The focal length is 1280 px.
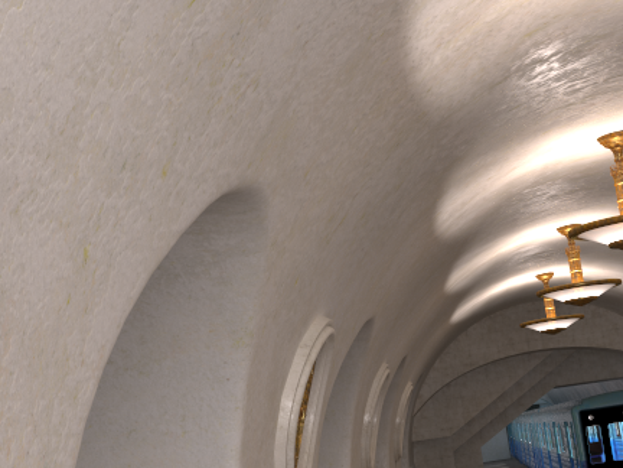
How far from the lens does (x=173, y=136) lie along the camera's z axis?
144 inches

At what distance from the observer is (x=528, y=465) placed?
1901 inches

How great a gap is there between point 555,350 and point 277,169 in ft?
71.0

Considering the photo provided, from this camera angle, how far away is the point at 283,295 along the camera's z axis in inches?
248

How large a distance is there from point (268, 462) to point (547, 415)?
1050 inches

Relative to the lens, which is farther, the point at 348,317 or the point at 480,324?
the point at 480,324

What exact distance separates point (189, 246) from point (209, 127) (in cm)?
156

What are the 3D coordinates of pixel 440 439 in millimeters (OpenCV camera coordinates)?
(2631, 4189, 25907)

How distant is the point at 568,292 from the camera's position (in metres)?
14.7

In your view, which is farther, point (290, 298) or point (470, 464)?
point (470, 464)

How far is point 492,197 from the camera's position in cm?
1113

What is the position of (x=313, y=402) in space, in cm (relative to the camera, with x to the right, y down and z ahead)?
(1, 109, 825)

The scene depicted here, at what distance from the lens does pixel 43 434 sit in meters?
3.26

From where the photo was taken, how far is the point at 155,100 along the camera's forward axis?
337cm

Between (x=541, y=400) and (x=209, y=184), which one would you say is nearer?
(x=209, y=184)

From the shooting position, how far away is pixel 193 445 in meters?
6.11

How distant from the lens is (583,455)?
24832 millimetres

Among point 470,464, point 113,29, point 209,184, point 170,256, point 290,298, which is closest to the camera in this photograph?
point 113,29

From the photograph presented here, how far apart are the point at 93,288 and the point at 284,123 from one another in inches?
58.5

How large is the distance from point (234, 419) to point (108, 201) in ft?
9.54

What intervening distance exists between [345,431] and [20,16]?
387 inches

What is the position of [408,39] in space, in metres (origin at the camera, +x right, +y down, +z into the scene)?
(0.41, -0.82, 5.41)

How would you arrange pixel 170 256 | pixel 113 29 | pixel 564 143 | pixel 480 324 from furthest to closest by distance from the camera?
pixel 480 324 > pixel 564 143 > pixel 170 256 > pixel 113 29
